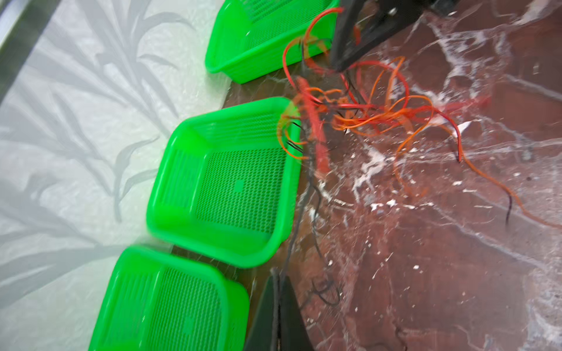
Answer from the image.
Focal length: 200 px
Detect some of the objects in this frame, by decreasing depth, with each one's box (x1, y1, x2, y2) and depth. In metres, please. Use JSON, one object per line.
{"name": "green plastic basket", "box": [205, 0, 339, 84], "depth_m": 0.616}
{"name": "green plastic basket", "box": [89, 246, 249, 351], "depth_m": 0.491}
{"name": "green plastic basket", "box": [147, 97, 301, 268], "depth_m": 0.479}

